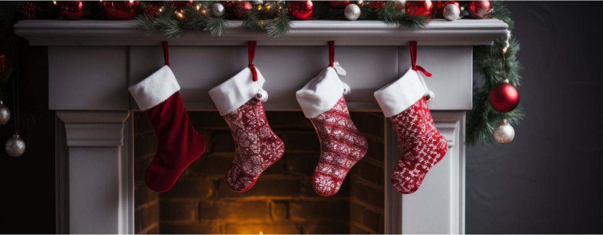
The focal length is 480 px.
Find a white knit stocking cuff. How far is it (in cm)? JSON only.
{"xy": [238, 91], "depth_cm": 164.0}
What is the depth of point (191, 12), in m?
1.60
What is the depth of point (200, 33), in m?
1.61
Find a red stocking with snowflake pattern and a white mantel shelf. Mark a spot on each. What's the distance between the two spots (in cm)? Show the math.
Red stocking with snowflake pattern: at (331, 127), depth ≈ 167.6 cm
White mantel shelf: at (238, 33), depth ≈ 161.0 cm
Gap across the image ≈ 44.6 cm
Depth gap = 167.6 − 161.0 = 6.6 cm
Total distance = √(gap across the image² + depth gap²) = √(44.6² + 6.6²) = 45.1 cm
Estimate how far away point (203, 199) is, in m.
2.23
